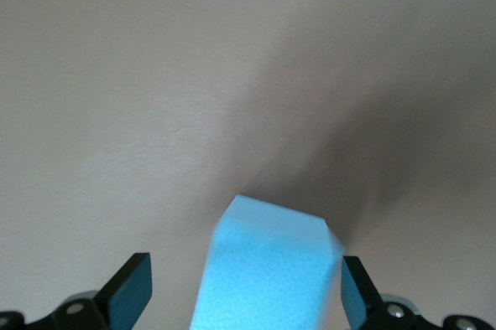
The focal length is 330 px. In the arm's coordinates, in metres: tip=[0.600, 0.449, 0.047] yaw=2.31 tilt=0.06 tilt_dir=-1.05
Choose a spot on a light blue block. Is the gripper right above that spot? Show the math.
Light blue block: pixel (274, 257)
Where the gripper would land: (249, 261)
Gap right in the image ≈ 0.013 m
Gap up in the image ≈ 0.008 m
Image right, in the arm's axes = (cos(yaw), sin(yaw)) = (cos(2.31), sin(2.31)) = (-0.674, 0.739)
Image up, in the arm's axes = (-sin(yaw), cos(yaw)) = (-0.739, -0.674)
Move = gap right × image right + gap up × image up = 0.013 × (-0.674, 0.739) + 0.008 × (-0.739, -0.674) = (-0.015, 0.004) m
Target = tip + move = (0.600, 0.449) + (-0.015, 0.004) = (0.585, 0.453) m
Distance to move = √((-0.015)² + 0.004²) = 0.016 m
Lined up (within 0.02 m)? 0.016 < 0.02, so yes
